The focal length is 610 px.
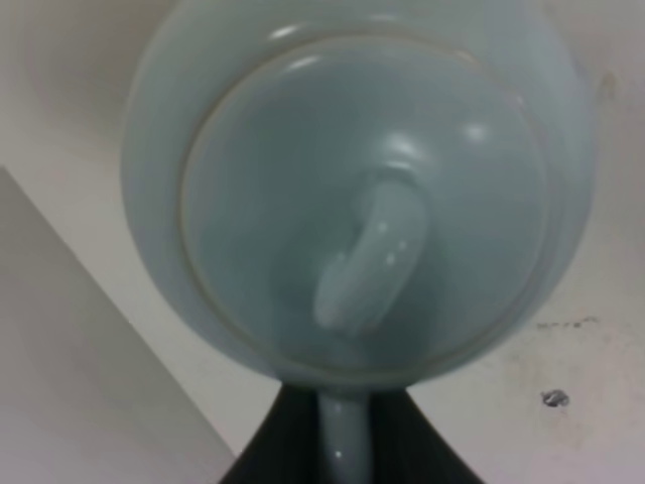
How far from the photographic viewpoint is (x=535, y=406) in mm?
278

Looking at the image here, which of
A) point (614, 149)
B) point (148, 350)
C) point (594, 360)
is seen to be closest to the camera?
point (614, 149)

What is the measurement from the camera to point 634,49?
0.170 metres

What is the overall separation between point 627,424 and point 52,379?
284 millimetres

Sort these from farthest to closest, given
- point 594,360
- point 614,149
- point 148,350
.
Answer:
point 148,350 > point 594,360 > point 614,149

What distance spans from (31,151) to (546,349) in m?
0.237

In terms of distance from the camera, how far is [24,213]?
0.302 metres

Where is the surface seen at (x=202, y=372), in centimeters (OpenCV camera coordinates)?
(-6.5, 7.3, 33.9)

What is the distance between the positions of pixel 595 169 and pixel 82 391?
11.17 inches

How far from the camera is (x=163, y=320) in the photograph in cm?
32.1

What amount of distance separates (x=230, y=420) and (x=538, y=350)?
0.187 metres

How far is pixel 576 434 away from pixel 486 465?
0.058 metres

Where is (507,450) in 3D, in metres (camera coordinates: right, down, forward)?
(0.091, 0.103, 0.303)

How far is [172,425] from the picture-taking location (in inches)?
14.43

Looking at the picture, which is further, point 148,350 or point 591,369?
point 148,350

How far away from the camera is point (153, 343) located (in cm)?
33.8

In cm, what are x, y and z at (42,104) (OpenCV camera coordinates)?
(-11.4, -5.5, 25.4)

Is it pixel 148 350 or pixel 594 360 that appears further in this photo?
pixel 148 350

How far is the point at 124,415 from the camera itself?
356mm

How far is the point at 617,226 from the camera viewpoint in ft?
0.682

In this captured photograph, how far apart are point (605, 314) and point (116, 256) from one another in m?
0.220

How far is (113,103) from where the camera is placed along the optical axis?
0.799 ft

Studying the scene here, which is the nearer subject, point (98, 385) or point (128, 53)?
point (128, 53)
